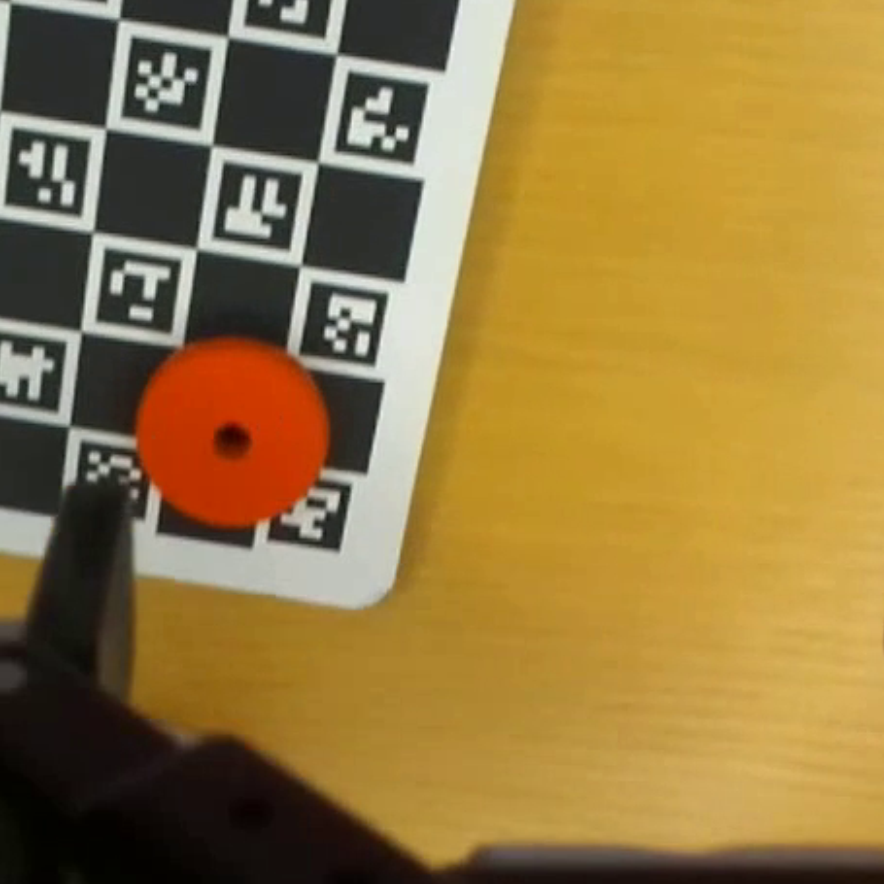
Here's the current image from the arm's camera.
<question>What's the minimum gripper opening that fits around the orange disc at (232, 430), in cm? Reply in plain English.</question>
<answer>To grasp the orange disc at (232, 430), the gripper must open about 3.7 centimeters.</answer>
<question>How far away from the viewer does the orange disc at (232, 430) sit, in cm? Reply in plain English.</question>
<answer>From the viewpoint of this photo, the orange disc at (232, 430) is 27.8 centimeters away.</answer>
